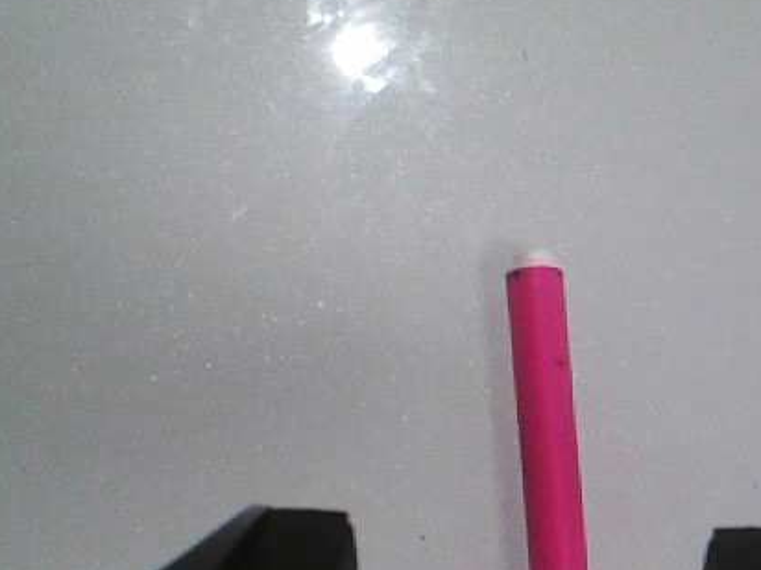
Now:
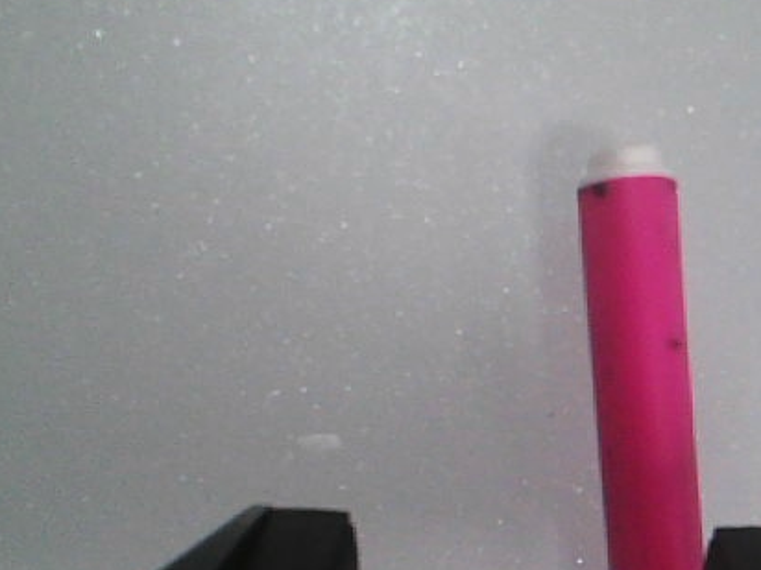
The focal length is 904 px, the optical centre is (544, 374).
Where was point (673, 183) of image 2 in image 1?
[560, 271]
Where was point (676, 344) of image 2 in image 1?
[561, 364]
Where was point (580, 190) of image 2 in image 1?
[506, 276]
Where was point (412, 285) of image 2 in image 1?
[403, 337]
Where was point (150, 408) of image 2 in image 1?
[237, 412]
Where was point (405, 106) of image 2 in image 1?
[401, 231]
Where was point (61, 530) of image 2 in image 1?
[177, 488]
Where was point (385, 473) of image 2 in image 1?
[383, 453]
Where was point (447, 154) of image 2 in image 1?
[426, 259]
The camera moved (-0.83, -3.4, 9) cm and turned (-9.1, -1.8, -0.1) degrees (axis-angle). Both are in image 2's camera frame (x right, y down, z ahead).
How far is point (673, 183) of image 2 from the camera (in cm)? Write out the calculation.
Match in image 1: (560, 271)
Lens distortion: small
Corrected for the turn = (560, 271) rotated by (9.1, 1.8, 0.1) degrees = (590, 121)
Disparity in x = 590 - 673 = -83 px
Pixels from centre = 590 - 544 = 46 px
Depth = (focal length * move right - pixels from centre * move ahead) / disparity = (904 * (-0.83) - 46 * 9) / (-83) = (-750.32 - 414) / (-83) = -1164.32 / (-83) = 14.0 cm
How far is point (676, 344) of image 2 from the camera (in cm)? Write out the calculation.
Match in image 1: (561, 364)
Lens distortion: small
Corrected for the turn = (561, 364) rotated by (9.1, 1.8, 0.1) degrees = (590, 219)
Disparity in y = 219 - 344 = -125 px
Pixels from centre = 219 - 374 = -155 px
Depth = (focal length * move down - pixels from centre * move ahead) / disparity = (904 * (-3.4) - (-155) * 9) / (-125) = (-3073.6 - (-1395)) / (-125) = -1678.6 / (-125) = 13.4 cm
